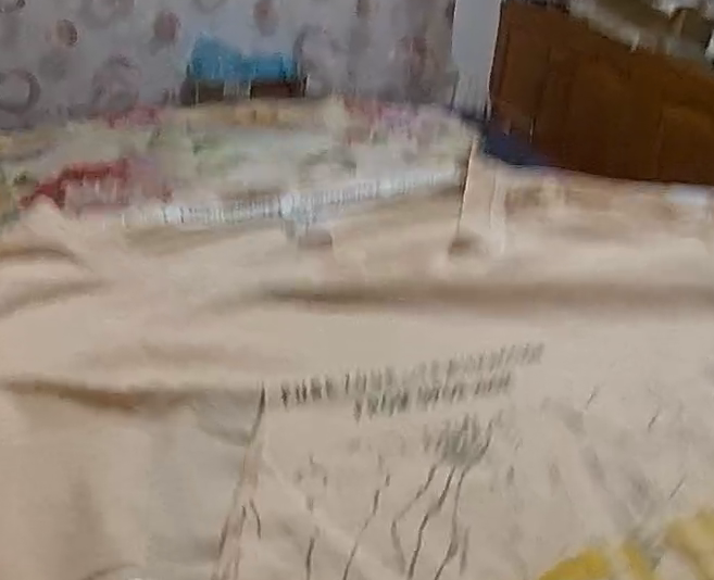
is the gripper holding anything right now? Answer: nothing that i can see
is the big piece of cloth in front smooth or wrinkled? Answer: it's spread out but has some wrinkles and folds in it.
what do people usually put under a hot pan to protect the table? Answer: a trivet or heat mat
The point at (x=1, y=251) is how far from the peach T-shirt at (x=475, y=461)? (Unit: centimetres) Answer in JSON. Answer: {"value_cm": 21.8}
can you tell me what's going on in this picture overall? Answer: it's a blurry indoor view of a large peach cloth with dark printing on it, lying over a surface. behind it there's a colorful patterned fabric, a wall or curtain with circle shapes, and something brown and wooden at the top right. a bit of yellow shows in the bottom right corner.
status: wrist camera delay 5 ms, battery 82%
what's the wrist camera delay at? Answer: 5 ms
